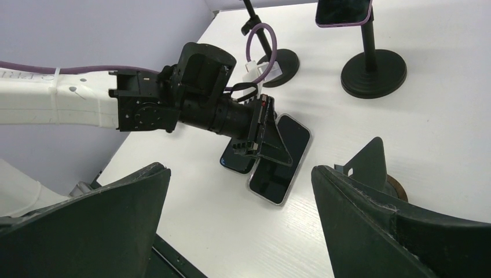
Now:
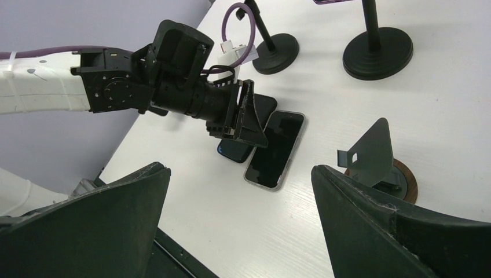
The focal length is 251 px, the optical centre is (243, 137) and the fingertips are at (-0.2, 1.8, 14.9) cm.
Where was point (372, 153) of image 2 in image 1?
[367, 169]
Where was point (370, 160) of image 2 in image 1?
[365, 175]
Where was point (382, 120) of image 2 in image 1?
[377, 139]
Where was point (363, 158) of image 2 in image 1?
[358, 173]
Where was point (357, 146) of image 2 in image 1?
[353, 162]
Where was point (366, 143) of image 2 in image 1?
[361, 159]
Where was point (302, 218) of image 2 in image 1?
[298, 228]
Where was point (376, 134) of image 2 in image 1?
[371, 152]
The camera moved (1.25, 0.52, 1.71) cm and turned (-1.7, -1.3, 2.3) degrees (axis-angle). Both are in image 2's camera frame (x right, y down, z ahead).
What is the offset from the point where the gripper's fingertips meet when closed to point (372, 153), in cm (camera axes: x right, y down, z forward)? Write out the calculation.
Match in image 1: (367, 169)
Lens distortion: small
With the camera's turn undone = (367, 169) rotated by (1.7, 1.3, -2.3) degrees = (375, 157)
Parallax in y = 157 - 153 = 4 px, too small to triangulate
Depth: about 27.2 cm
Right of the camera = (x - centre x) * depth / focal length = (372 - 243) * 27.2 / 251 = 14.0 cm
Down from the camera = (y - centre y) * depth / focal length = (153 - 137) * 27.2 / 251 = 1.7 cm
From the fingertips = (right, down, depth) - fingertips = (14.0, 1.7, 27.2) - (-0.2, 1.8, 14.9) = (14.2, -0.1, 12.3) cm
Would closing now pinch that exact spot? no
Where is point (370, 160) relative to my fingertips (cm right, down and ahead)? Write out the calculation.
Match in image 1: (365, 175)
Lens distortion: small
With the camera's turn undone = (365, 175) rotated by (1.7, 1.3, -2.3) degrees = (373, 163)
Parallax in x = 373 - 370 = 3 px, too small to triangulate
Depth: about 27.5 cm
Right of the camera = (x - centre x) * depth / focal length = (370 - 243) * 27.5 / 251 = 13.9 cm
Down from the camera = (y - centre y) * depth / focal length = (160 - 137) * 27.5 / 251 = 2.5 cm
From the fingertips = (right, down, depth) - fingertips = (13.9, 2.5, 27.5) - (-0.2, 1.8, 14.9) = (14.1, 0.7, 12.6) cm
Would closing now pinch that exact spot? no
